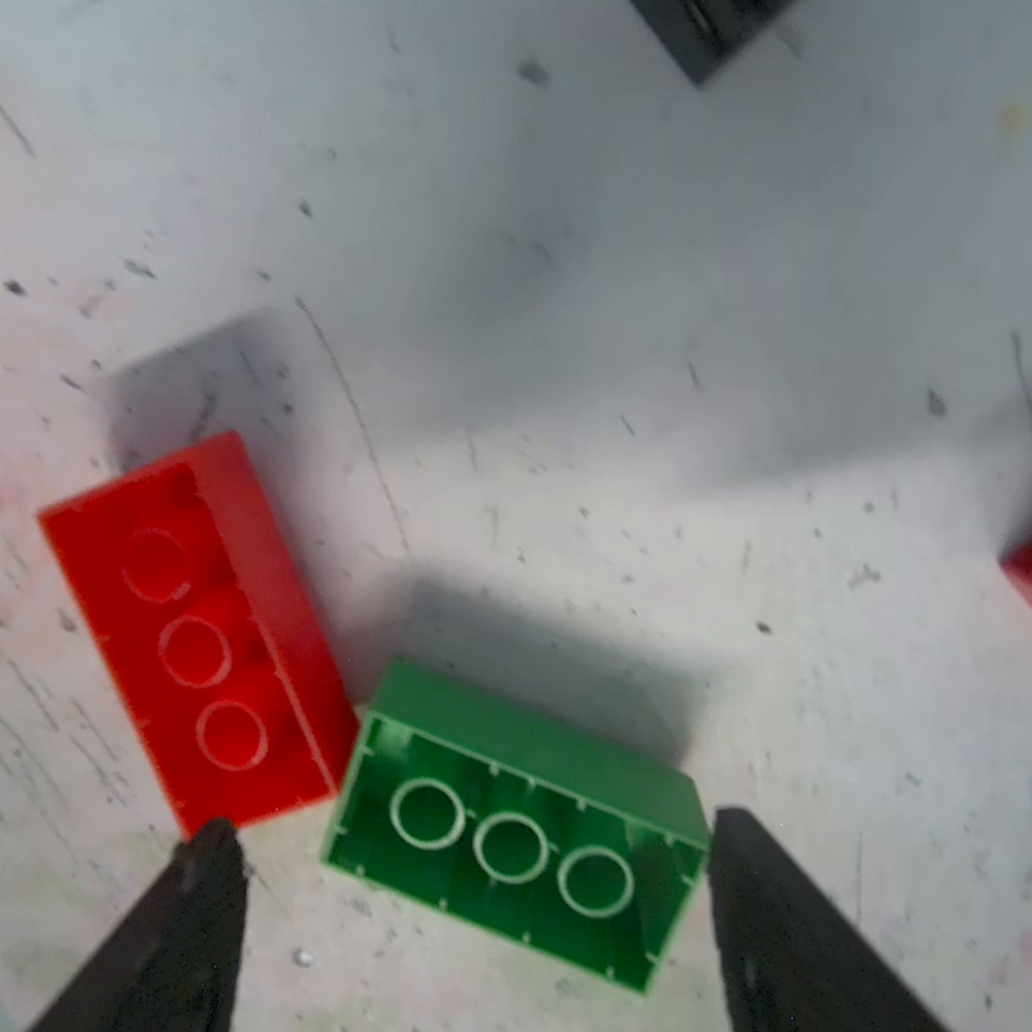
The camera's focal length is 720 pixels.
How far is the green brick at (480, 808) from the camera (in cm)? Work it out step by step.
True size ≈ 6.4 cm
Edges: (353, 756), (689, 894)
Apparent size = √((689 − 353)² + (894 − 756)²) = 363 px
Depth = focal length × true size / apparent size = 720 × 6.4 / 363 = 12.7 cm
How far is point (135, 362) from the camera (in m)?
0.149
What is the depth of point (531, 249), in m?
0.136
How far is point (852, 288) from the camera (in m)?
0.130
